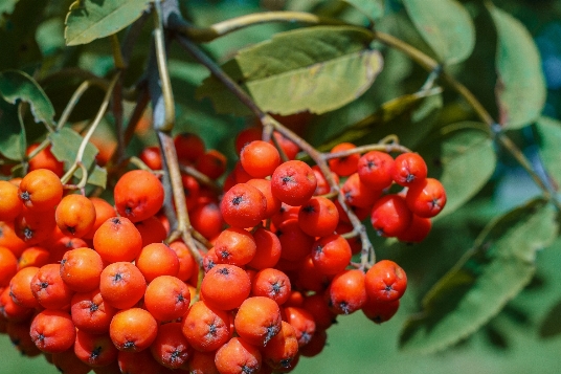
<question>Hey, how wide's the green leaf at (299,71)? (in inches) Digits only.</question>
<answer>0.7</answer>
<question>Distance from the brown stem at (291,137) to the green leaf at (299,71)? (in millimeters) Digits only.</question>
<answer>25</answer>
